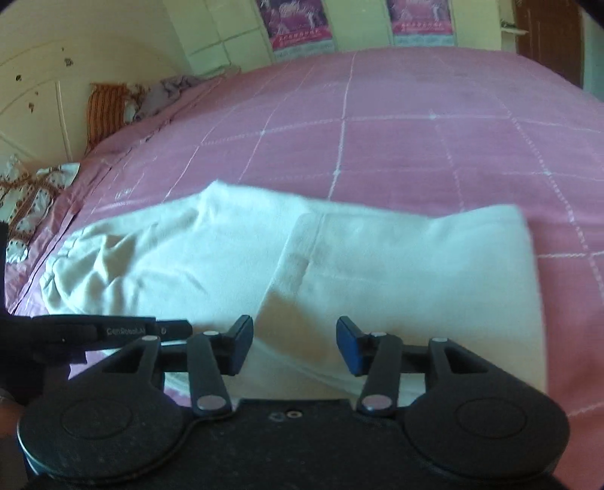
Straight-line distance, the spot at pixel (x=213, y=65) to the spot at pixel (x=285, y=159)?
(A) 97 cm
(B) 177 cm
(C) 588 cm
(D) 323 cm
B
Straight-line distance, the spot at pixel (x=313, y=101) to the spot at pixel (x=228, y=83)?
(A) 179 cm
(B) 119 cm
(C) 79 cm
C
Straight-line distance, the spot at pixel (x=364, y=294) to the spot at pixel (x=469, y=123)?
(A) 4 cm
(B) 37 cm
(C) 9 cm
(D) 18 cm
B
